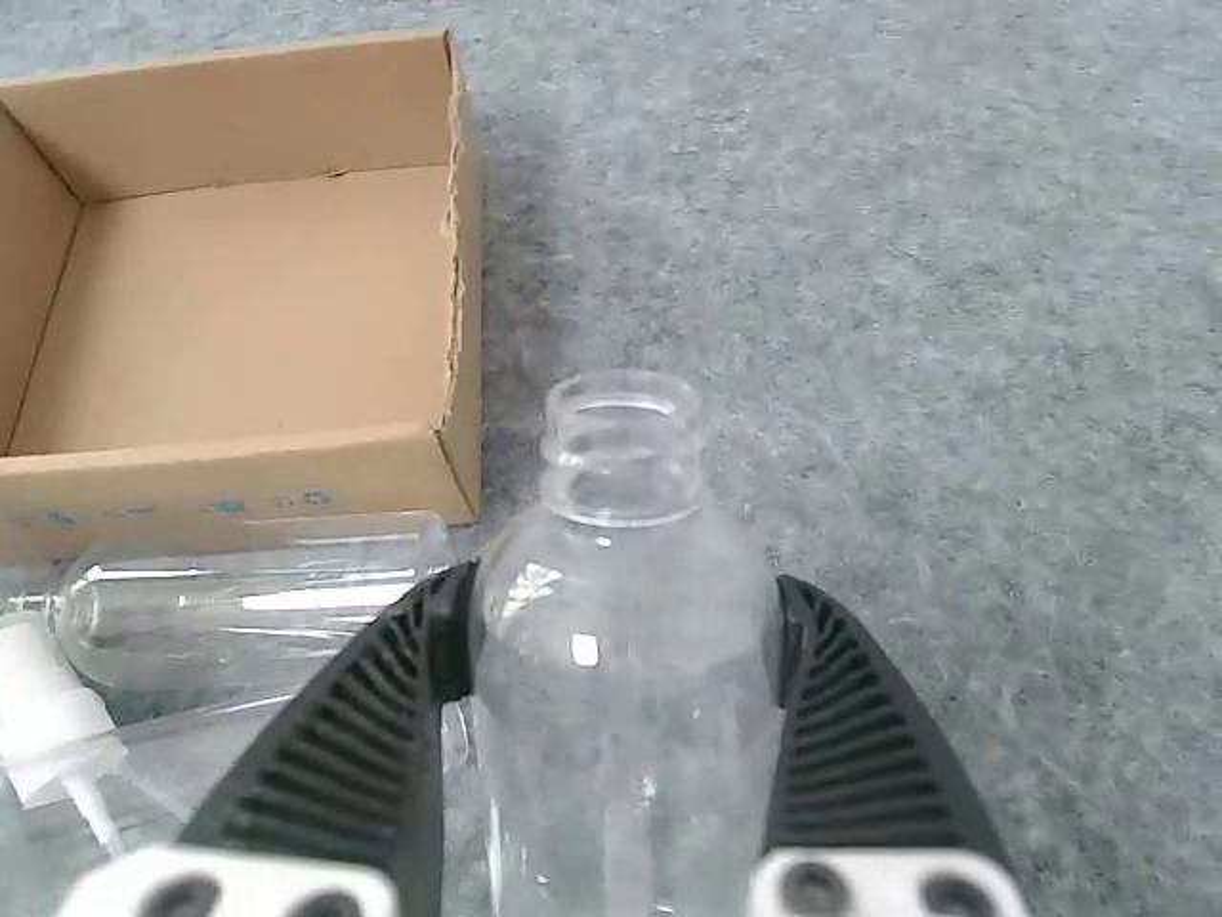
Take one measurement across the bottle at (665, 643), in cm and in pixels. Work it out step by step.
Physical span ≈ 4.3 cm
Opposite edges: (474, 643), (778, 643)
Apparent span = 778 − 474 = 304 px
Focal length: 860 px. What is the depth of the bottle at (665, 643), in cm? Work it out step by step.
Distance = focal length × physical span ÷ apparent span = 860 × 4.3 ÷ 304 = 12.2 cm
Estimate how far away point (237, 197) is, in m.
0.340
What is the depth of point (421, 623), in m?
0.119
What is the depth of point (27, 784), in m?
0.203
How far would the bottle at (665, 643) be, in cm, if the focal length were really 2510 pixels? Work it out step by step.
Distance = focal length × physical span ÷ apparent span = 2510 × 4.3 ÷ 304 = 35.5 cm
